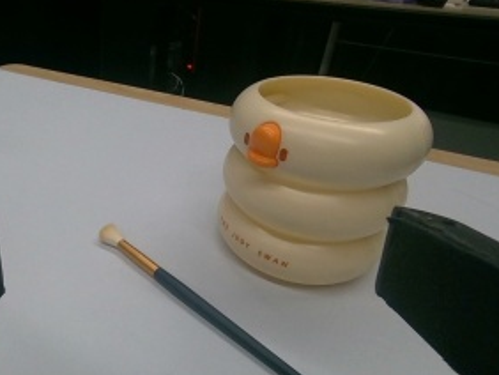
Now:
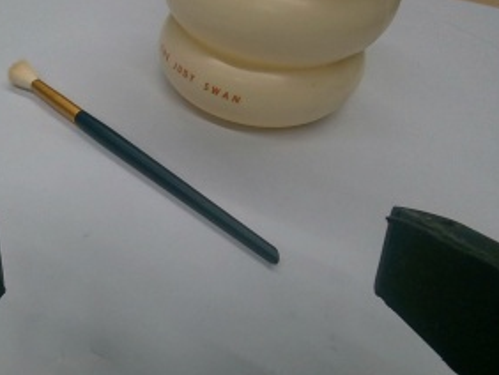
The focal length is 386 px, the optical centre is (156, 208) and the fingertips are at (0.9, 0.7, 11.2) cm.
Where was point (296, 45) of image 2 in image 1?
[329, 227]
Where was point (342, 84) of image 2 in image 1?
[369, 254]
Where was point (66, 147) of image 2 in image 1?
[147, 298]
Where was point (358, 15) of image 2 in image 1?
[373, 206]
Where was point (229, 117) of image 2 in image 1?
[277, 275]
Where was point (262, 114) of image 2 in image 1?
[305, 275]
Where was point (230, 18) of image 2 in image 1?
[279, 208]
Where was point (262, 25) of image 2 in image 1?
[303, 214]
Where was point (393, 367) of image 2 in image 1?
out of view
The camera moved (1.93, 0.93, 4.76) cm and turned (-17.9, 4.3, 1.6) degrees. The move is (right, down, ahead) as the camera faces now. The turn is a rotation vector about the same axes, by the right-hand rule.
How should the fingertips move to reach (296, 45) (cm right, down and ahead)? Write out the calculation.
In image 1: (329, 227)
Lens distortion: small
Without the rotation = (329, 227) rotated by (17.9, -4.3, -1.6) degrees = (299, 101)
Parallax in y = 101 - 45 = 56 px
Pixels from centre = 101 - 208 = -107 px
Depth = (focal length * move down - pixels from centre * move ahead) / parallax = (386 * 0.93 - (-107) * 4.76) / 56 = (358.98 - (-509.32)) / 56 = 868.3 / 56 = 15.5 cm
Right of the camera = (x - centre x) * depth / focal length = (296 - 156) * 15.5 / 386 = 5.6 cm
Down from the camera = (y - centre y) * depth / focal length = (45 - 208) * 15.5 / 386 = -6.5 cm
From the fingertips = (right, down, depth) - fingertips = (5.6, -6.5, 15.5) - (0.9, 0.7, 11.2) = (4.7, -7.2, 4.3) cm
If I closed now, would that point be between the fingertips? no
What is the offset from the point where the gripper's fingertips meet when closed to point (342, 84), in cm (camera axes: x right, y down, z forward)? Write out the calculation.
In image 1: (369, 254)
Lens distortion: small
Without the rotation = (369, 254) rotated by (17.9, -4.3, -1.6) degrees = (335, 127)
Parallax in y = 127 - 84 = 43 px
Pixels from centre = 127 - 208 = -81 px
Depth = (focal length * move down - pixels from centre * move ahead) / parallax = (386 * 0.93 - (-81) * 4.76) / 43 = (358.98 - (-385.56)) / 43 = 744.54 / 43 = 17.3 cm
Right of the camera = (x - centre x) * depth / focal length = (342 - 156) * 17.3 / 386 = 8.3 cm
Down from the camera = (y - centre y) * depth / focal length = (84 - 208) * 17.3 / 386 = -5.6 cm
From the fingertips = (right, down, depth) - fingertips = (8.3, -5.6, 17.3) - (0.9, 0.7, 11.2) = (7.4, -6.3, 6.1) cm
If I closed now, would that point be between the fingertips? no
